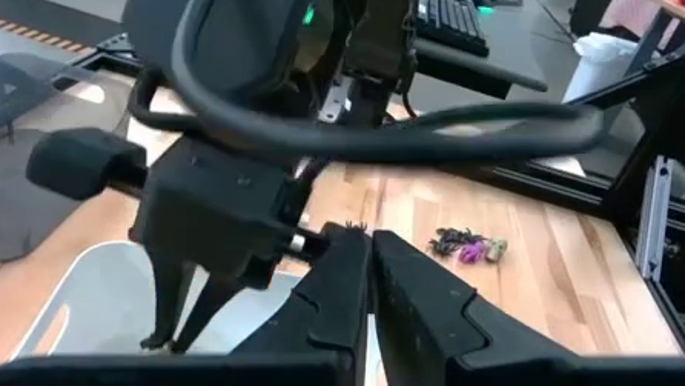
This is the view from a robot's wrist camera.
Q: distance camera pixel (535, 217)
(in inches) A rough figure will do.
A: 25 inches
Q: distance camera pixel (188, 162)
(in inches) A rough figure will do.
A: 8 inches
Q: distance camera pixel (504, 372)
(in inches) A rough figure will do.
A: 2 inches
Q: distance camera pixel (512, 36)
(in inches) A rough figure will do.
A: 48 inches
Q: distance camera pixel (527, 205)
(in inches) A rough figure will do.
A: 26 inches
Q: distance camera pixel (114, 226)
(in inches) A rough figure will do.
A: 17 inches
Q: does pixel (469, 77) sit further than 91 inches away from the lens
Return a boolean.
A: false
